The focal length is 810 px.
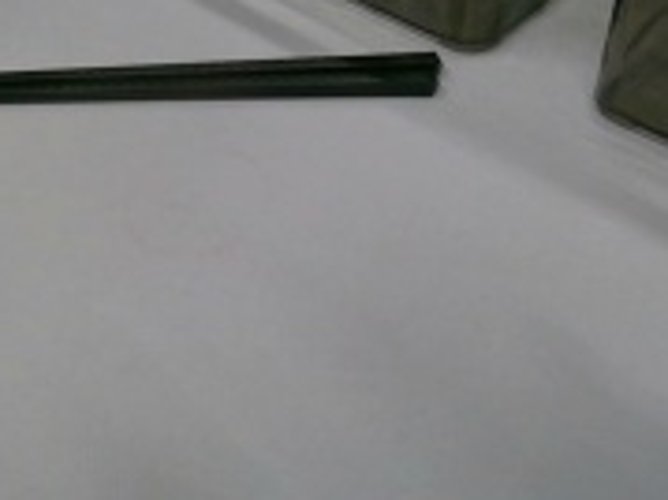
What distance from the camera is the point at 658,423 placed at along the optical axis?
0.542 feet

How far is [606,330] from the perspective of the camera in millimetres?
180

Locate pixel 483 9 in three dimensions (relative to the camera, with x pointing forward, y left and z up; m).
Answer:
(0.234, -0.041, 0.068)

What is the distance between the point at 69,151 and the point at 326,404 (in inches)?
4.38

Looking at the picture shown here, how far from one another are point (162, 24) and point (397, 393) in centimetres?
15.6

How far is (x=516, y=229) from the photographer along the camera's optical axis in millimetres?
199

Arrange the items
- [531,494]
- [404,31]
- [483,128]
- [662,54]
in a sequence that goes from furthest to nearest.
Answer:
[404,31], [483,128], [662,54], [531,494]

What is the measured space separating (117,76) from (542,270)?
13.7 centimetres

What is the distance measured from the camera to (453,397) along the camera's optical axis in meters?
0.171

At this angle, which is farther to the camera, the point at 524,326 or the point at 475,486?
the point at 524,326

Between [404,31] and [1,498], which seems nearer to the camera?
[1,498]

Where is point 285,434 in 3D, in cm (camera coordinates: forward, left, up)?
(16.7, 1.0, -3.8)

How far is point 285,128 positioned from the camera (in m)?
0.227

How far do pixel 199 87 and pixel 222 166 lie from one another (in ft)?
0.110

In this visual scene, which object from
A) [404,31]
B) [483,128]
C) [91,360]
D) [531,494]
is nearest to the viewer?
[531,494]

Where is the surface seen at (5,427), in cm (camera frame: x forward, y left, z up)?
(17.0, 7.2, -3.9)

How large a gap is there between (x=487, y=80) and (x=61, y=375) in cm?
14.1

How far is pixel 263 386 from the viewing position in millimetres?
174

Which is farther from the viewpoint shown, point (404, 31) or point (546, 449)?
point (404, 31)

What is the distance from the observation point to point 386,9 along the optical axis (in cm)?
25.4

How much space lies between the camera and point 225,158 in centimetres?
22.0

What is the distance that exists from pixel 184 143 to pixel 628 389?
0.421 feet

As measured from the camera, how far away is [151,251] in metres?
0.201
